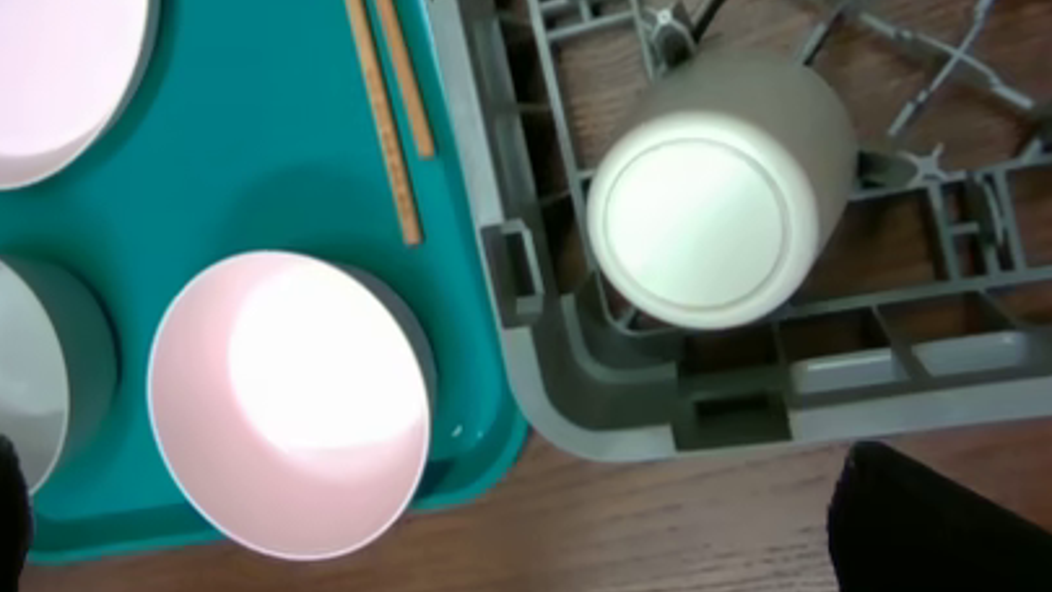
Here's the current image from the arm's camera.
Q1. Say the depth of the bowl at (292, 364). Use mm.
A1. 364 millimetres

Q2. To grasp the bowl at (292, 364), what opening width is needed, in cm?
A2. 11.7 centimetres

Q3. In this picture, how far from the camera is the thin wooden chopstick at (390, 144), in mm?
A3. 343 millimetres

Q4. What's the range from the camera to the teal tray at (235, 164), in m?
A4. 0.376 metres

